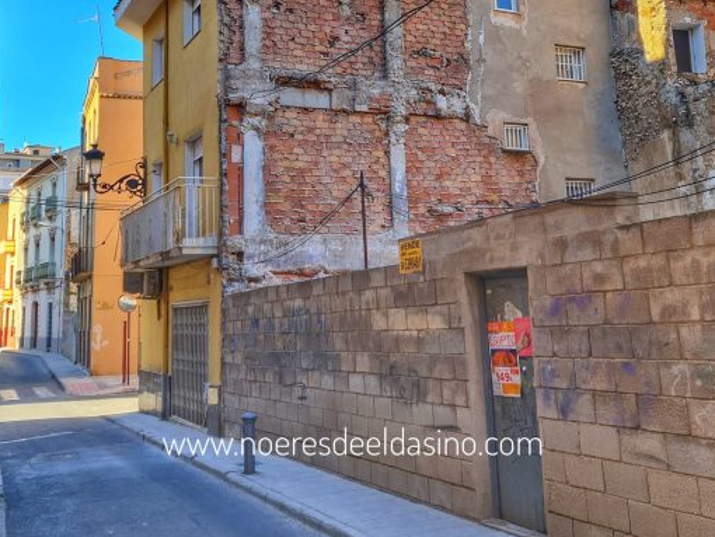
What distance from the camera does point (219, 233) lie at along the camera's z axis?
40.8 ft

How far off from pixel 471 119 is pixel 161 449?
27.9 feet

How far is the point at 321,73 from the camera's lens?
515 inches

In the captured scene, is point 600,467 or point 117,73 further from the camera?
point 117,73

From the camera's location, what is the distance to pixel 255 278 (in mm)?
12480

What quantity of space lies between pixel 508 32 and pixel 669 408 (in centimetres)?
1149

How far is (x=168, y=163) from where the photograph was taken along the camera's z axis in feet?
51.0

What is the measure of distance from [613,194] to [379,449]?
417 cm

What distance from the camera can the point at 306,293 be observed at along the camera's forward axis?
9759 mm

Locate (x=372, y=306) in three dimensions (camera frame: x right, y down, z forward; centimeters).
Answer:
(17, 44, 836)

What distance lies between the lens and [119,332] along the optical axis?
2721cm

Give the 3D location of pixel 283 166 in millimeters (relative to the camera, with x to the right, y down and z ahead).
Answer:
(-1332, -1852, 12754)

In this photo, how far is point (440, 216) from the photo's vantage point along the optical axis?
1376 cm

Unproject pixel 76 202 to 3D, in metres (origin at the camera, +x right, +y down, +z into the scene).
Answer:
(-13.14, -3.08, 32.94)

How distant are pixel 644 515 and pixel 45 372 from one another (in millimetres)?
28196

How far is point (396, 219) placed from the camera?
43.9 ft

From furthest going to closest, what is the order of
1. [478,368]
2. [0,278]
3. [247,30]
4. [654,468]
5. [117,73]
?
[0,278], [117,73], [247,30], [478,368], [654,468]

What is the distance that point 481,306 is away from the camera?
22.5 feet

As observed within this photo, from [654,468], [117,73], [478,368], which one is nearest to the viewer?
[654,468]

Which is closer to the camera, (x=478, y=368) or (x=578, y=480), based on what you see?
(x=578, y=480)

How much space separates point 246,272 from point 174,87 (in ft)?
17.5

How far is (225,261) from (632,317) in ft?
27.6

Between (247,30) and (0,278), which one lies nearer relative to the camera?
(247,30)
